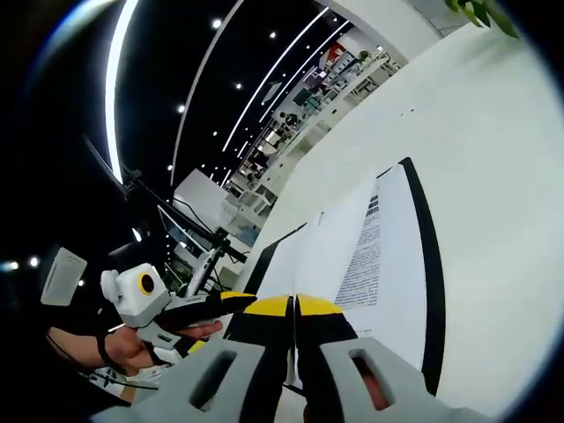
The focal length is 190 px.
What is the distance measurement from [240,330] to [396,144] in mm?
363

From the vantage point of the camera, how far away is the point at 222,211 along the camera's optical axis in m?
4.372

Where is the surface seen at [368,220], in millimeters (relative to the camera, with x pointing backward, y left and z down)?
(-231, -105, 6)

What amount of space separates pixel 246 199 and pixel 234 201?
561 mm

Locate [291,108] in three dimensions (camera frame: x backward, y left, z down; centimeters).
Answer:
(-525.4, -5.5, -342.2)

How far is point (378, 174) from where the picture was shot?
286 mm

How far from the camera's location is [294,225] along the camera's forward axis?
1.605 ft

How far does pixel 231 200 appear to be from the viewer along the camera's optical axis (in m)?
3.910

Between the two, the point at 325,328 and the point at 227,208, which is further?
the point at 227,208

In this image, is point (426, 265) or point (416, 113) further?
point (416, 113)

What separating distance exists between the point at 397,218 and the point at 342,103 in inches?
86.39

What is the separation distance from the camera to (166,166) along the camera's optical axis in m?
3.448

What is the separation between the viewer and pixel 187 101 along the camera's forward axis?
2.281 meters

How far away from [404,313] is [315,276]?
15.2 centimetres

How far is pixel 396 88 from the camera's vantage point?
0.467 meters

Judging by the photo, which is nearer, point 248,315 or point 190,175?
point 248,315

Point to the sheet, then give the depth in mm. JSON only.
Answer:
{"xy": [330, 247], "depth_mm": 269}

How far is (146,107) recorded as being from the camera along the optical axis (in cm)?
185.8
